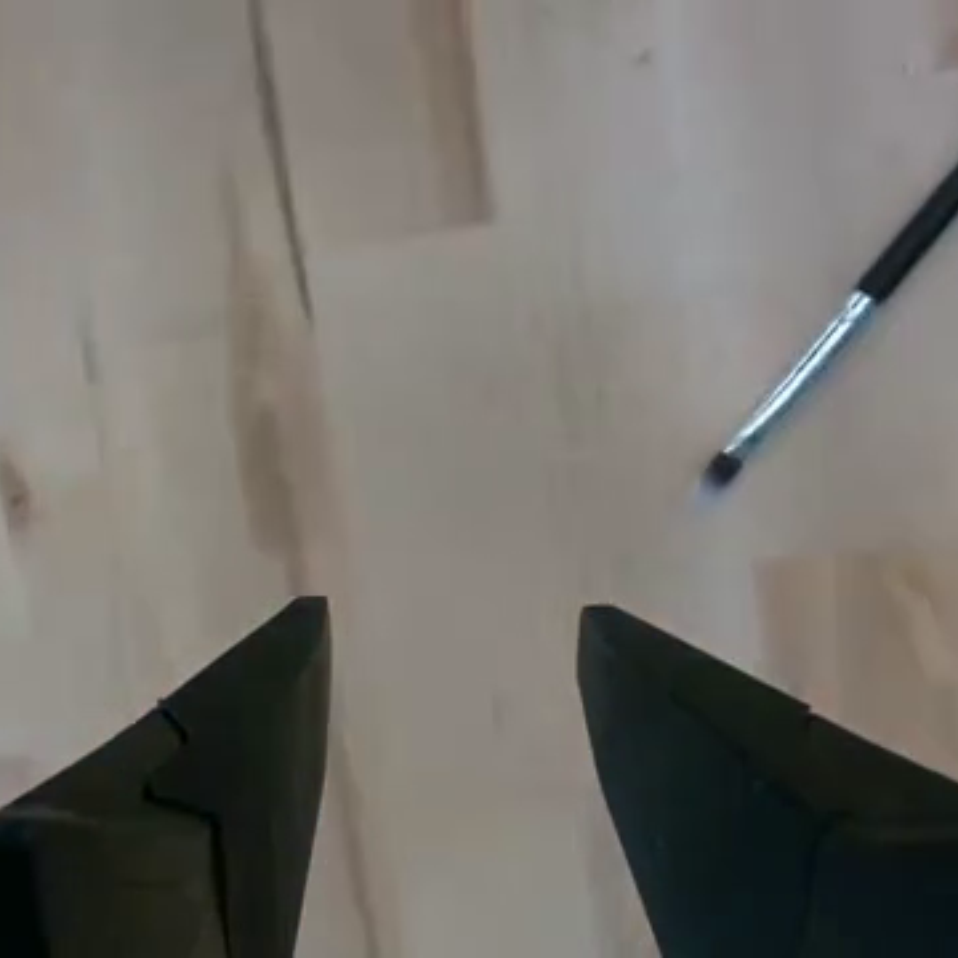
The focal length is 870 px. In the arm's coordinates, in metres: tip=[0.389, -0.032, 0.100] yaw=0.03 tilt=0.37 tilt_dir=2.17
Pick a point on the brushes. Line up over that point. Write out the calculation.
Brushes: pixel (903, 254)
Going straight down, the gripper lands at: (502, 556)
Error right in the image ≈ 0.079 m
Error up in the image ≈ 0.062 m
Image right, in the arm's axes = (cos(yaw), sin(yaw)) = (cos(0.03), sin(0.03)) = (1.000, 0.030)
Image up, in the arm's axes = (-sin(yaw), cos(yaw)) = (-0.030, 1.000)
Move = error right × image right + error up × image up = 0.079 × (1.000, 0.030) + 0.062 × (-0.030, 1.000) = (0.077, 0.064) m
Target = tip + move = (0.389, -0.032) + (0.077, 0.064) = (0.466, 0.032) m
Distance to move = √(0.077² + 0.064²) = 0.100 m
Lined up before moving (within 0.02 m)? 0.100 ≥ 0.02, so no
